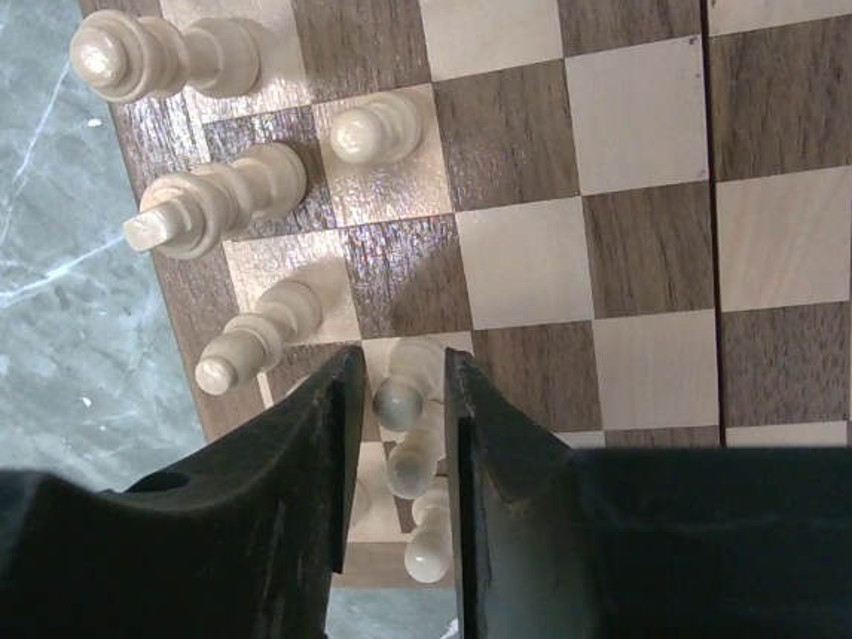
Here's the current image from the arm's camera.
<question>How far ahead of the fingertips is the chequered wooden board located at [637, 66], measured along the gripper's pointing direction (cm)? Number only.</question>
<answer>4.2</answer>
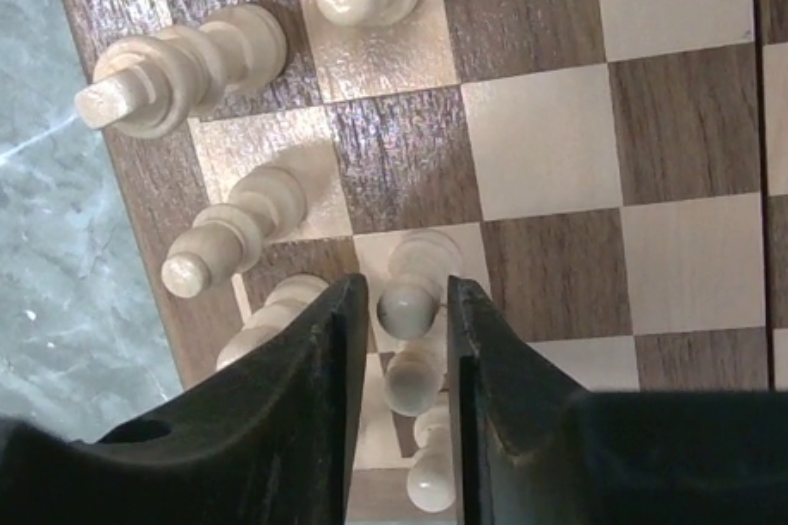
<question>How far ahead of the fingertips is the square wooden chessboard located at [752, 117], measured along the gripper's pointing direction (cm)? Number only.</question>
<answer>2.5</answer>
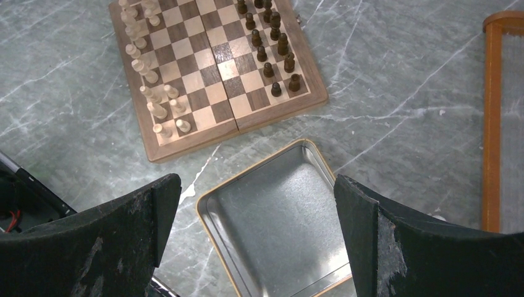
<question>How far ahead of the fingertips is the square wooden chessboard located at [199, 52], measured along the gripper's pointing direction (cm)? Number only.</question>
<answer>30.7</answer>
